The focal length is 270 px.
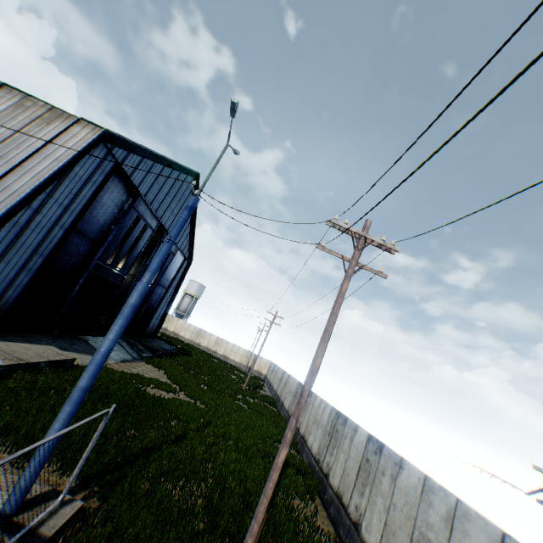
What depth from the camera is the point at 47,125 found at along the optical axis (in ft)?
43.4

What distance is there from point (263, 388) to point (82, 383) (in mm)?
38757

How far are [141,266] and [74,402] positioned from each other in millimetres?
32894

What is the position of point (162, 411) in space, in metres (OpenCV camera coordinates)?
(-5.51, 7.10, 13.72)

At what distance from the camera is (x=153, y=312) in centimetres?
3158

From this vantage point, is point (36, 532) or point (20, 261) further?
point (20, 261)

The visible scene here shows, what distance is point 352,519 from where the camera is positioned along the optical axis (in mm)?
9922

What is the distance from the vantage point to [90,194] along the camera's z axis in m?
15.1

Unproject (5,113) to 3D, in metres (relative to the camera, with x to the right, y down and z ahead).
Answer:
(-12.85, -7.64, 13.12)

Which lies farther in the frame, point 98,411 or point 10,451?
point 98,411

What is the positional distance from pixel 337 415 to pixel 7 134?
845 inches

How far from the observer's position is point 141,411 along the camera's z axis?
1286 cm

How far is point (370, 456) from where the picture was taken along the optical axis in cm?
1055

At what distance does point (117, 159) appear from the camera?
15.9 meters

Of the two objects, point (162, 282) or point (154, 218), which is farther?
point (162, 282)

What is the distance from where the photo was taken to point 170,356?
3005cm

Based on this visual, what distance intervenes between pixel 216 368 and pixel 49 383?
27.7 m

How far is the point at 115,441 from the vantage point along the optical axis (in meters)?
9.56

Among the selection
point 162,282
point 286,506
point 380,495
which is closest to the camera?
point 380,495

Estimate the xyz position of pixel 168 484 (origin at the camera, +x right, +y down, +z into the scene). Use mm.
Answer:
(-3325, 6883, 8758)

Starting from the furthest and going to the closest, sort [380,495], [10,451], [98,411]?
1. [98,411]
2. [380,495]
3. [10,451]

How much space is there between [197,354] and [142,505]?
36675mm

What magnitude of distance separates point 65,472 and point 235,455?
7.26 m
